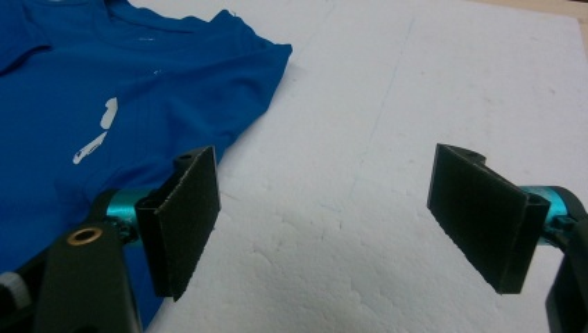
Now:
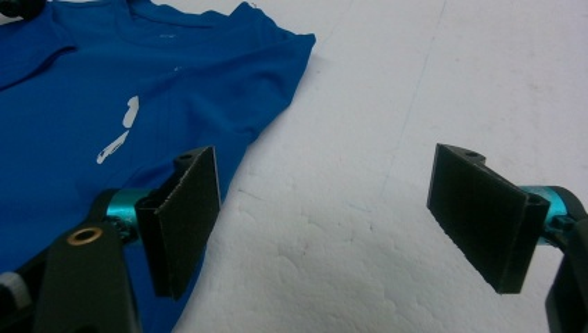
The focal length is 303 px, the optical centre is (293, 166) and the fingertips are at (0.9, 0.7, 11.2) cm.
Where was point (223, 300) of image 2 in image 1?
[200, 294]
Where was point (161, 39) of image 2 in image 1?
[140, 42]
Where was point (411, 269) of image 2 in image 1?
[375, 263]
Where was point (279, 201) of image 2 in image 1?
[255, 202]
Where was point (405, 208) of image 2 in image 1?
[372, 208]
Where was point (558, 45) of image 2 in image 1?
[509, 63]
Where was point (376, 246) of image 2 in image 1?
[344, 243]
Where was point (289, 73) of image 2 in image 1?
[266, 81]
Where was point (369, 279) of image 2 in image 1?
[337, 273]
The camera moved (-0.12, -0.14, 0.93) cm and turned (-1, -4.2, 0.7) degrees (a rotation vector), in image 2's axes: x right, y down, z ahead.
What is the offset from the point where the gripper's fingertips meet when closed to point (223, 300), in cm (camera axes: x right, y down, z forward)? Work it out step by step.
Match in image 1: (200, 294)
Lens distortion: small, but the parallax is too slight for a reliable depth
Depth ~ 12.1 cm
Right of the camera = (x - centre x) * depth / focal length = (223 - 293) * 12.1 / 303 = -2.8 cm
Down from the camera = (y - centre y) * depth / focal length = (300 - 166) * 12.1 / 303 = 5.4 cm
Offset = (right, down, depth) - fingertips = (-2.8, 5.4, 12.1) - (0.9, 0.7, 11.2) = (-3.7, 4.7, 0.9) cm
If I closed now, would that point be between the fingertips? no
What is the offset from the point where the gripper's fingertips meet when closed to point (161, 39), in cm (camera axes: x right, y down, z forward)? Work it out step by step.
Match in image 1: (140, 42)
Lens distortion: small
Without the rotation = (140, 42) rotated by (1, 4.2, -0.7) degrees = (164, 42)
Parallax in x = 164 - 161 = 3 px, too small to triangulate
Depth ~ 24.4 cm
Right of the camera = (x - centre x) * depth / focal length = (161 - 293) * 24.4 / 303 = -10.6 cm
Down from the camera = (y - centre y) * depth / focal length = (39 - 166) * 24.4 / 303 = -10.2 cm
Offset = (right, down, depth) - fingertips = (-10.6, -10.2, 24.4) - (0.9, 0.7, 11.2) = (-11.5, -10.9, 13.2) cm
If I closed now, would that point be between the fingertips? no
